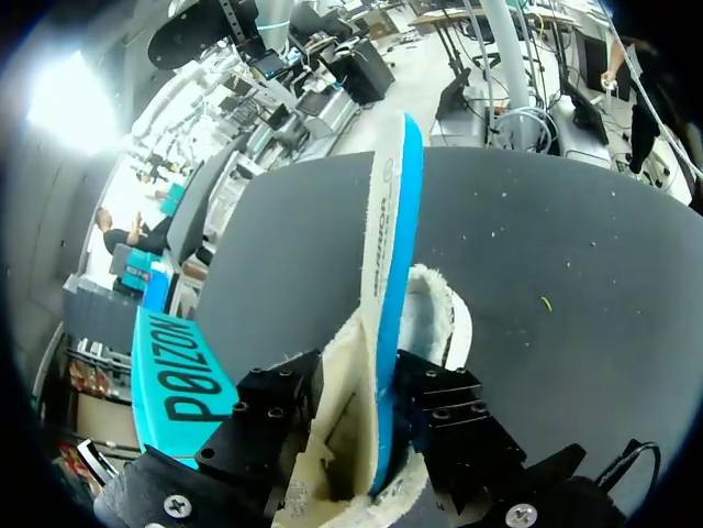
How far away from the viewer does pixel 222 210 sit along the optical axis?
2491mm

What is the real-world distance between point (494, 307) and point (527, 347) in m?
0.042

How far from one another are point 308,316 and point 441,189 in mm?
196

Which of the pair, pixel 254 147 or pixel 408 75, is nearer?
pixel 408 75

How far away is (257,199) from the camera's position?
1.449 feet

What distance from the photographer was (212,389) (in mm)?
249

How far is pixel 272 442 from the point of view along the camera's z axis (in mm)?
52

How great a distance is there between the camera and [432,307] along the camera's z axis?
137 millimetres

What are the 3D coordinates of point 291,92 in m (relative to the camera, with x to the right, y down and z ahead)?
(-0.596, -1.572, 1.538)

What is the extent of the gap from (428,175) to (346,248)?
4.75 inches

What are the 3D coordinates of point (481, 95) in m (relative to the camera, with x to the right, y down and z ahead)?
(0.585, -0.840, 0.751)

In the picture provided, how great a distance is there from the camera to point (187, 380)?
233 mm

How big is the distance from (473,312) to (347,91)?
2.185 m

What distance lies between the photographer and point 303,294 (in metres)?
0.268

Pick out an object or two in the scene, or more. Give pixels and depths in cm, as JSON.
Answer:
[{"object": "shoe", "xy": [437, 310], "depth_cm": 13.3}]

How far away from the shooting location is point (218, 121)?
8.181 ft

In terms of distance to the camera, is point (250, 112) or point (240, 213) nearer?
point (240, 213)

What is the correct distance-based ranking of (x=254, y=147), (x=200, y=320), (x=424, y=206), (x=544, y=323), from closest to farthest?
(x=544, y=323) → (x=424, y=206) → (x=200, y=320) → (x=254, y=147)
